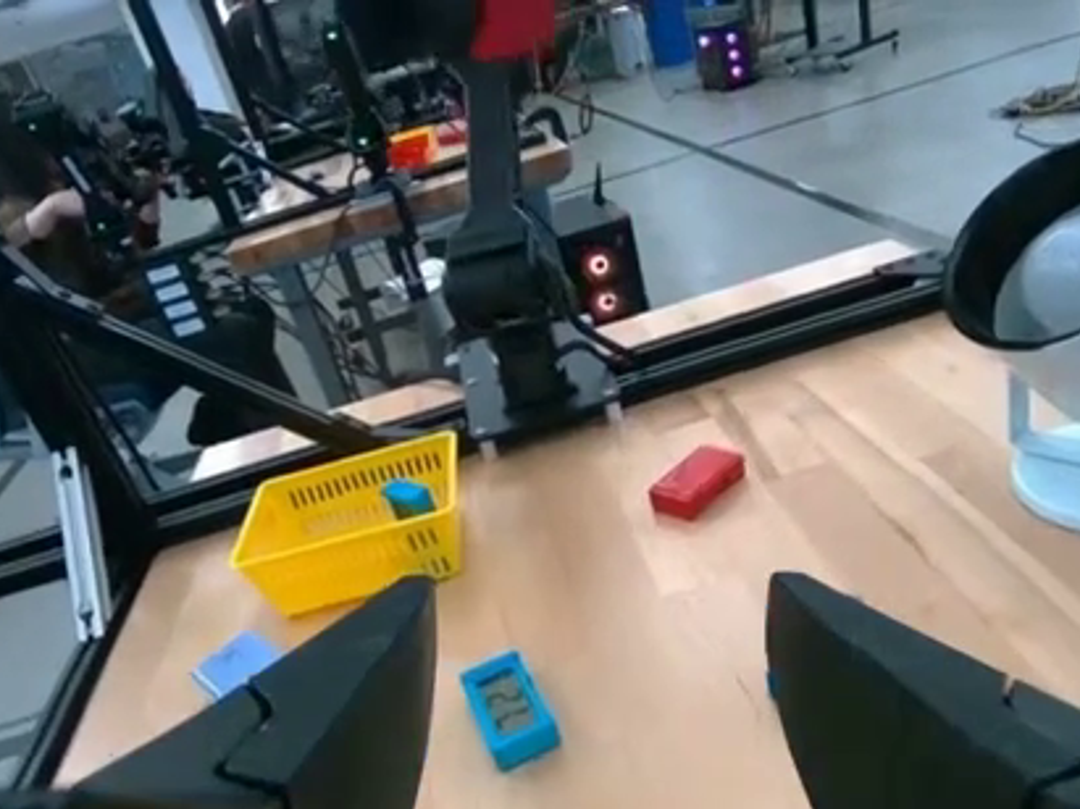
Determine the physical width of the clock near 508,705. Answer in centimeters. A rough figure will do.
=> 3 cm.
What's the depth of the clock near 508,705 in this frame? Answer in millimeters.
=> 437 mm.
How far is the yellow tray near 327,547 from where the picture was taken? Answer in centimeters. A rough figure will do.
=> 54 cm.
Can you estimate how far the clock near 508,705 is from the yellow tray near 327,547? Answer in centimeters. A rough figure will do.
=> 17 cm.
